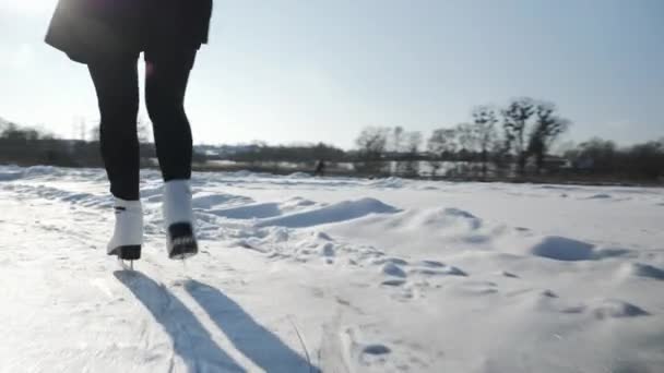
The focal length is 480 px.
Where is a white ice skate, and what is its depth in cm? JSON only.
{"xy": [179, 219], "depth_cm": 164.0}
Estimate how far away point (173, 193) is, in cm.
167.4
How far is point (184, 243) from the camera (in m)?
1.608
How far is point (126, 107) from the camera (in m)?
1.787
